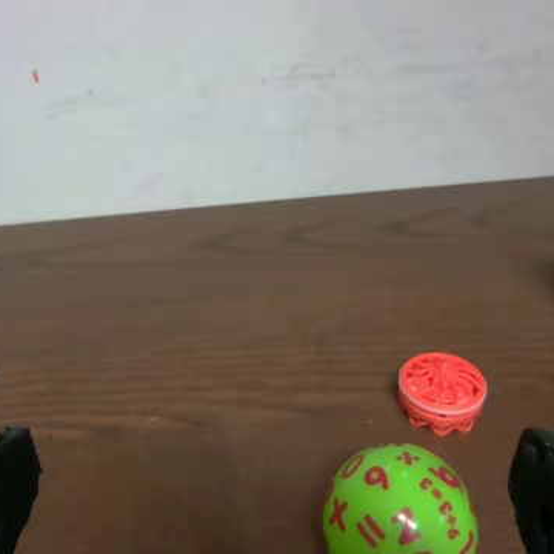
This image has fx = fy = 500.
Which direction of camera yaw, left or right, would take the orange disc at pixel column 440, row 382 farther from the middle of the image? left
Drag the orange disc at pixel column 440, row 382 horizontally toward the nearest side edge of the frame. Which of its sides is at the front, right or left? right
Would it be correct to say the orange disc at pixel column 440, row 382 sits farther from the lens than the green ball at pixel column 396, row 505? yes
